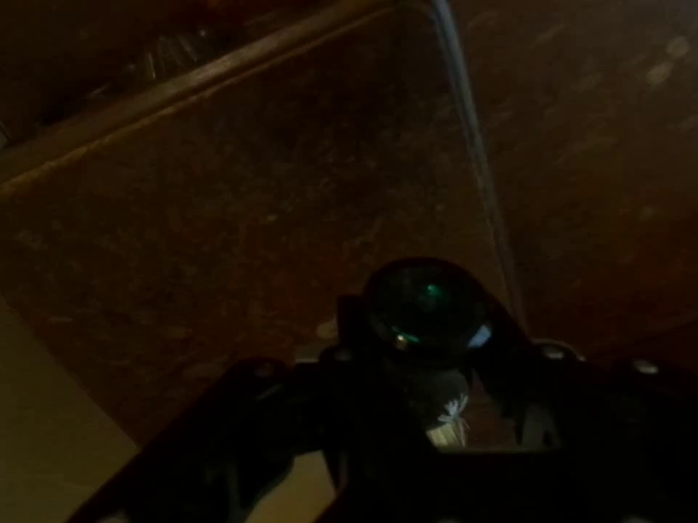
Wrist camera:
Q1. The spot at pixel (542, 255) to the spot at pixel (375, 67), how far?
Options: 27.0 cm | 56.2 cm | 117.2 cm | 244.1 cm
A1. 27.0 cm

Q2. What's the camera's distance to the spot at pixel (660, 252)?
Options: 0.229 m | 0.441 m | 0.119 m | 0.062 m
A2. 0.441 m

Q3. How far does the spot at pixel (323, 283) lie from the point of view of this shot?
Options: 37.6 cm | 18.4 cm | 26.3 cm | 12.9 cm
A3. 26.3 cm

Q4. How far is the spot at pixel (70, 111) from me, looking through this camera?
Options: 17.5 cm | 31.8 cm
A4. 31.8 cm

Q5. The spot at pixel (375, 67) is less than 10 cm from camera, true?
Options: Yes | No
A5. No

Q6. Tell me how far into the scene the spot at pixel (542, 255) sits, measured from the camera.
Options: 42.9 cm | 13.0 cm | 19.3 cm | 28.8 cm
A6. 42.9 cm

